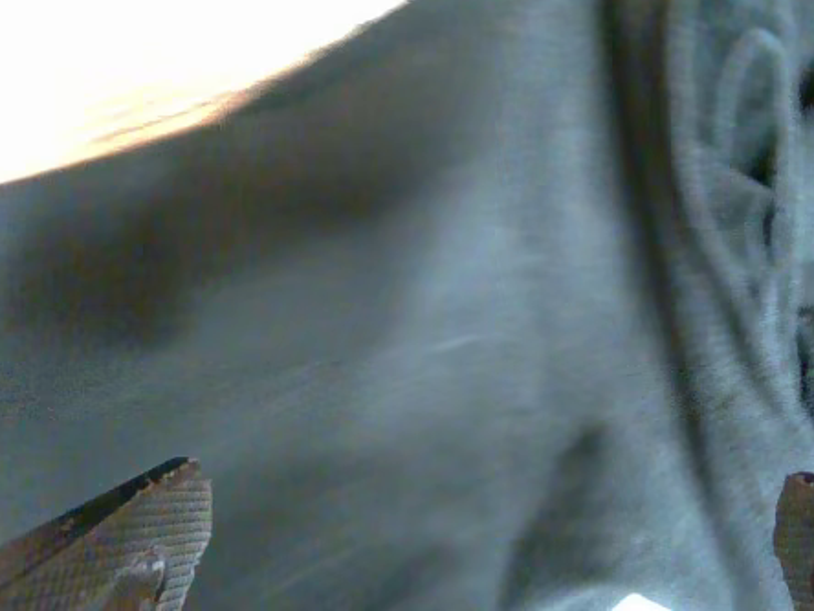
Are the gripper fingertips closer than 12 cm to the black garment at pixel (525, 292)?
Yes.
